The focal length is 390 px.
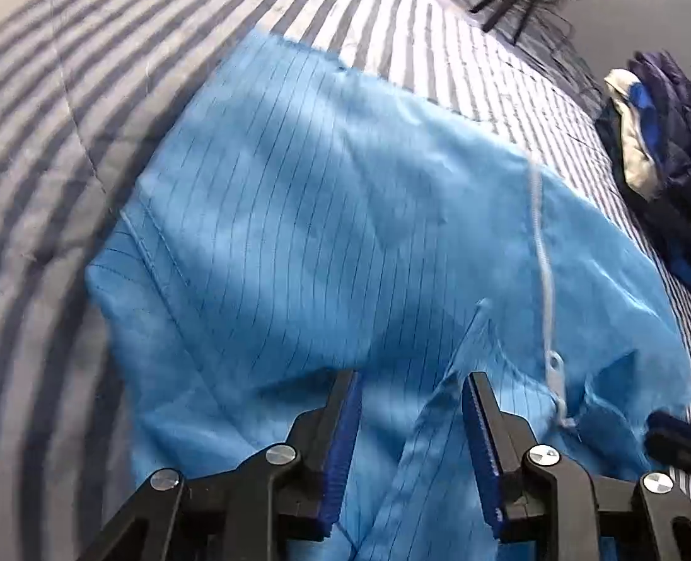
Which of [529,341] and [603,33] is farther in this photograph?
[603,33]

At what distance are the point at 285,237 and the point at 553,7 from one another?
1.207 metres

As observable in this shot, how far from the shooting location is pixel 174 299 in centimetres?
10.4

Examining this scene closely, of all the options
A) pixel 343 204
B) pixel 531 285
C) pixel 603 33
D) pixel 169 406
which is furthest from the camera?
pixel 603 33

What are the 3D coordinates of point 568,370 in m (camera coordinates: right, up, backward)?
(0.107, -0.044, -0.163)

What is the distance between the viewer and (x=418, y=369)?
0.135m

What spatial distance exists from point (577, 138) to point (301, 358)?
0.476 meters

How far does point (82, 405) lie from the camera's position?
0.322 feet

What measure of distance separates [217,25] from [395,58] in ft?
0.486

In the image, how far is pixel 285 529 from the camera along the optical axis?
0.206 ft

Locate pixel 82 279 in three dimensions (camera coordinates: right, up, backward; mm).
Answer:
(-96, 1, -117)

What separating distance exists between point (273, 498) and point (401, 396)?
0.074 meters

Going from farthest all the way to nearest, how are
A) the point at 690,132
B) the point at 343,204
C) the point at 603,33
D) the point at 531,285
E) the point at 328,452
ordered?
1. the point at 603,33
2. the point at 690,132
3. the point at 531,285
4. the point at 343,204
5. the point at 328,452

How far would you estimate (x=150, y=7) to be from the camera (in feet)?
0.615

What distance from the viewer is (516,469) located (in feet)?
0.220

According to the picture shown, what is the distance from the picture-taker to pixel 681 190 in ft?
0.992

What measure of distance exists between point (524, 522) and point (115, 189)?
17.0 centimetres

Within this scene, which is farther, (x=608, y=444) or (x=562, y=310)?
(x=562, y=310)

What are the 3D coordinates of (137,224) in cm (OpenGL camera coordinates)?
(-6.4, 1.7, -10.6)

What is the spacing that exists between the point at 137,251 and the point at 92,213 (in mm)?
47

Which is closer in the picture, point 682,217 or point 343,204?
point 343,204

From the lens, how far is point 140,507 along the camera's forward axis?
0.190 ft

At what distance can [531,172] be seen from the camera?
201 millimetres
